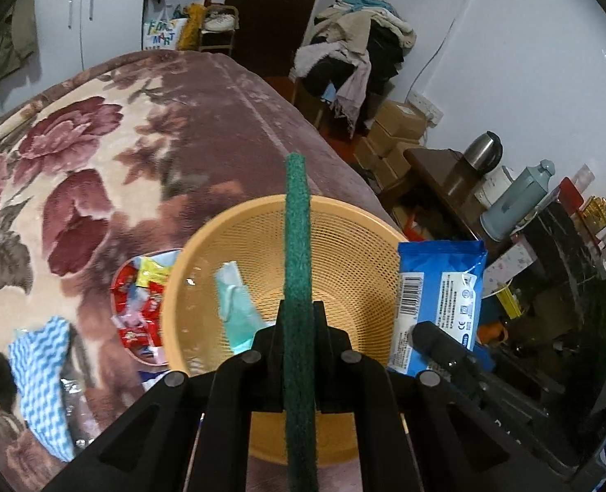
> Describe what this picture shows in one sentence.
A black gripper holds a green scouring pad upright and a blue packet is at its right, above a yellow-orange plastic basket on a bed with a floral blanket, in a cluttered room.
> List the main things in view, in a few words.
Gripper, green pad, basket, blue packet, candy dish, checked cloth, floral blanket, kettle, boxes, clothes
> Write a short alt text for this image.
A robot gripper with a green pad over a mesh-patterned plastic basket on a floral blanket.
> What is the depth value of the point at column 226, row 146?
45.7 cm
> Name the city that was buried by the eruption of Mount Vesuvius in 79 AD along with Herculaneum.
Pompeii was buried along with Herculaneum.
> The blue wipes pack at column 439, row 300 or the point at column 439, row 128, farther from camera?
the point at column 439, row 128
